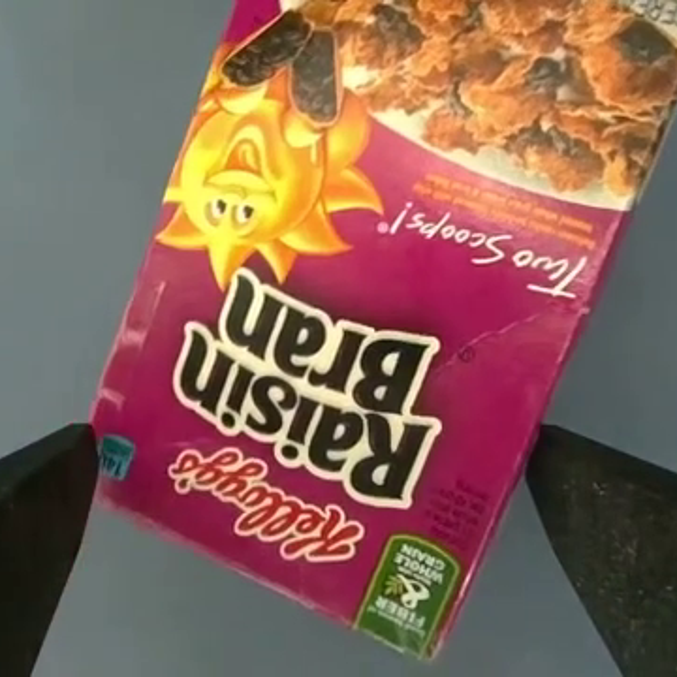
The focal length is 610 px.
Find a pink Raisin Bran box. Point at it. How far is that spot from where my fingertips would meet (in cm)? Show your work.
Where the fingertips would meet: at (315, 451), depth ≈ 11.0 cm
Pink Raisin Bran box: at (424, 141), depth ≈ 10.0 cm
Forward = object depth - fingertip depth = 10.0 - 11.0 = -1.0 cm
Right of the fingertips ≈ 1.7 cm
Down from the fingertips ≈ -5.3 cm
Straight-line distance = √(forward² + right² + down²) = √((-1.0)² + 1.7² + (-5.3)²) = 5.7 cm
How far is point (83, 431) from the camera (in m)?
0.104
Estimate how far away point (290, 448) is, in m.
0.109
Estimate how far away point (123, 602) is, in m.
0.161
